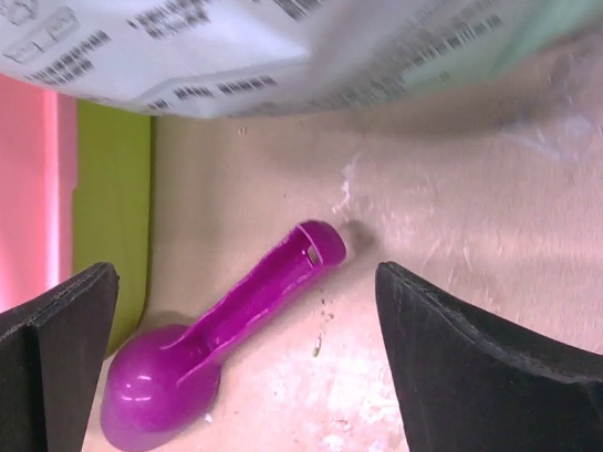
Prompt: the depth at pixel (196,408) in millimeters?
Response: Roughly 261 mm from the viewpoint.

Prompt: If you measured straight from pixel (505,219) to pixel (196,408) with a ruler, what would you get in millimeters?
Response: Around 184 mm.

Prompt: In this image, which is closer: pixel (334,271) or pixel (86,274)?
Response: That would be pixel (86,274).

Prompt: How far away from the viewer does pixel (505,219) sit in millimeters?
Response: Roughly 195 mm.

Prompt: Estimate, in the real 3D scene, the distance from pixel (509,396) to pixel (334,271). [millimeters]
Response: Looks like 157 mm.

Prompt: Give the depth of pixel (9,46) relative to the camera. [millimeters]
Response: Pixel (9,46) sits about 127 mm away.

